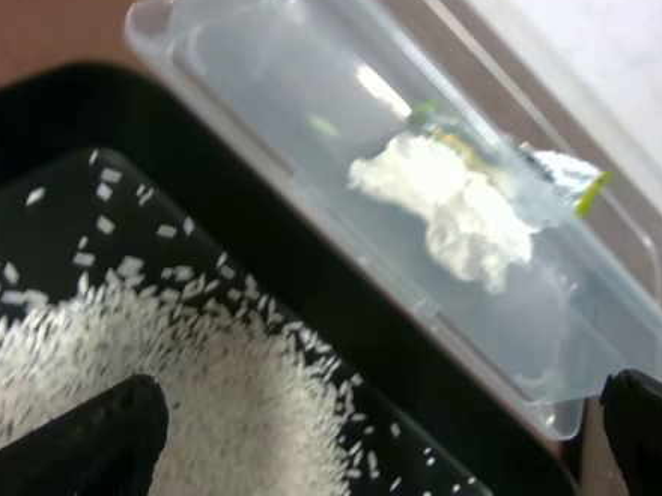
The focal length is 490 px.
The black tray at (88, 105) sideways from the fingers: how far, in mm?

Best guess: 111 millimeters to the left.

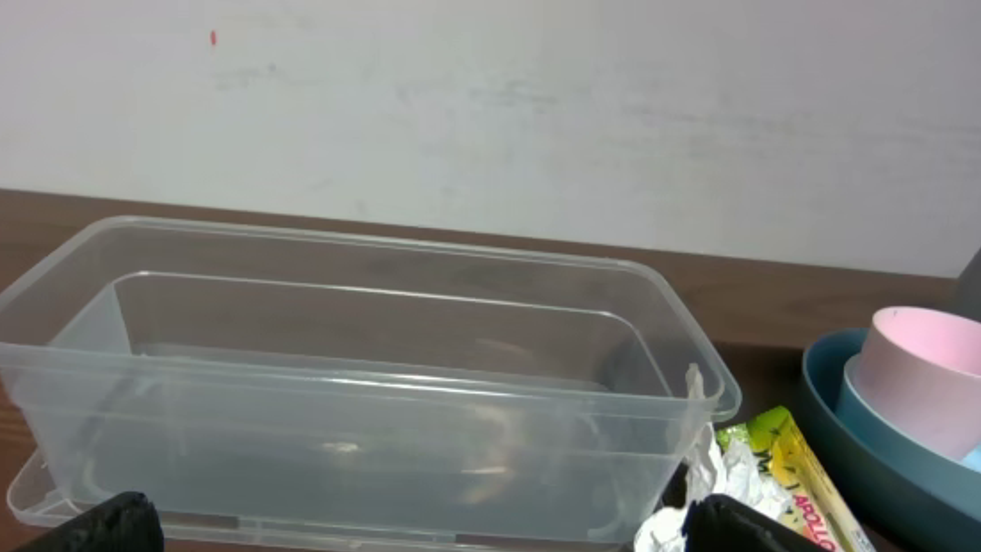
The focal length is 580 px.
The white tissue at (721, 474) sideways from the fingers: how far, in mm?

Best guess: 143 millimeters to the right.

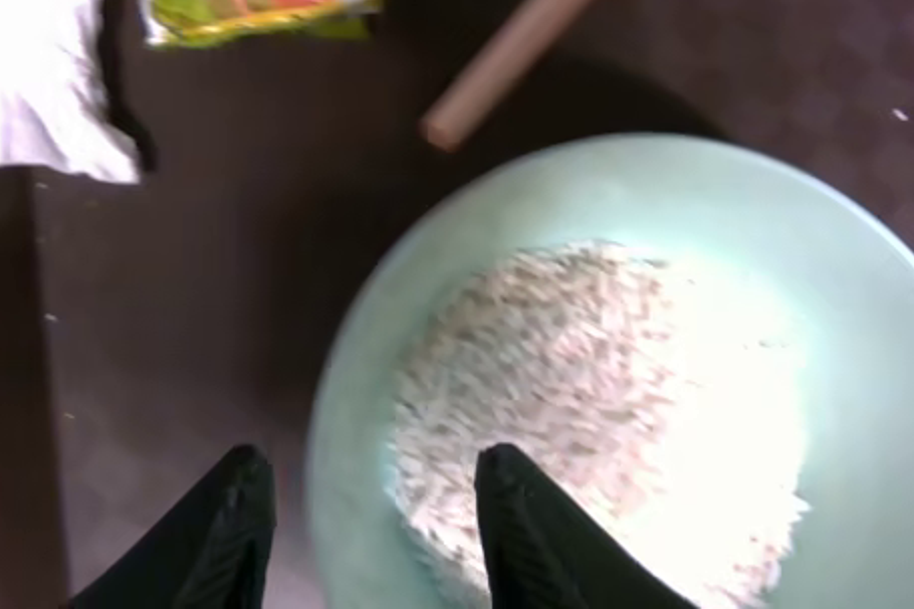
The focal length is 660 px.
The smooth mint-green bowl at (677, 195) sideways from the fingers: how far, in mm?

Best guess: 64 millimeters to the right.

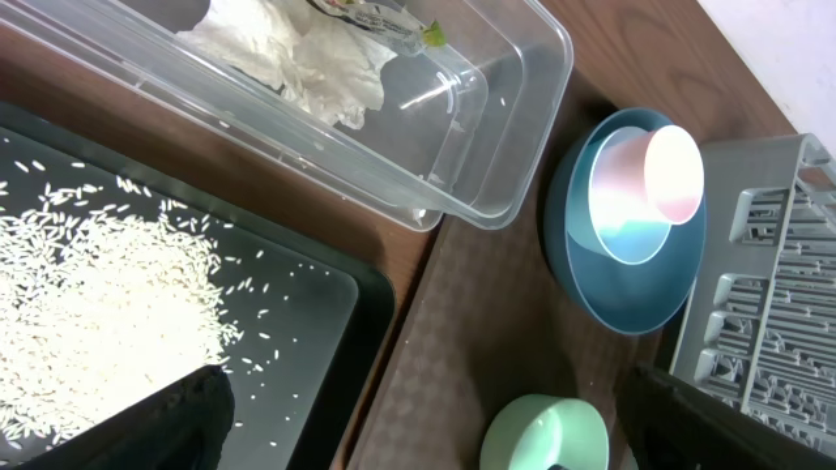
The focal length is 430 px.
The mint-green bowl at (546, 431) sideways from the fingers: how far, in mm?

Best guess: 108 millimeters to the right.

